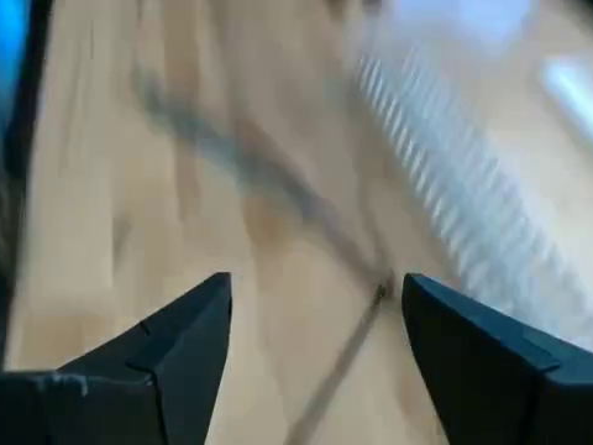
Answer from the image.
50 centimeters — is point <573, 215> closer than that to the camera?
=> yes
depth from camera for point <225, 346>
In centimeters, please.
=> approx. 9.5 centimeters
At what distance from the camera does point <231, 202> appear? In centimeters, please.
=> approx. 28.2 centimeters
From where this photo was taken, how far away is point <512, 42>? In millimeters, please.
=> approx. 497 millimeters
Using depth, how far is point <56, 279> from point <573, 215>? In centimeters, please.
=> approx. 40.3 centimeters
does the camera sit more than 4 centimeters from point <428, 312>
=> yes
